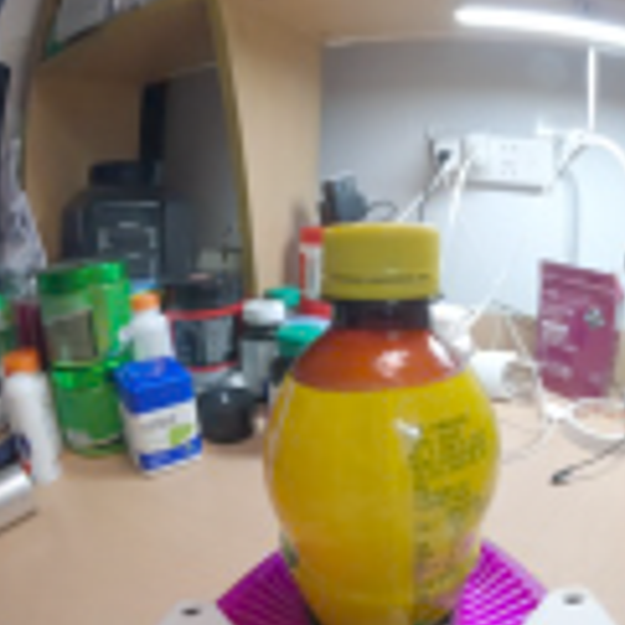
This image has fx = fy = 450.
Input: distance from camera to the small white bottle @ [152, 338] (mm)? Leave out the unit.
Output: 448
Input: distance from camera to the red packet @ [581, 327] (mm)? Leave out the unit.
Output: 451
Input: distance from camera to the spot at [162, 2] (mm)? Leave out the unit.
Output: 395
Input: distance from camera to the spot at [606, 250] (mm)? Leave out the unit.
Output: 583
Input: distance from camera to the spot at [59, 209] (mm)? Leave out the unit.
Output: 633
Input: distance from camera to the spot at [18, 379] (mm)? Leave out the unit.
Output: 326
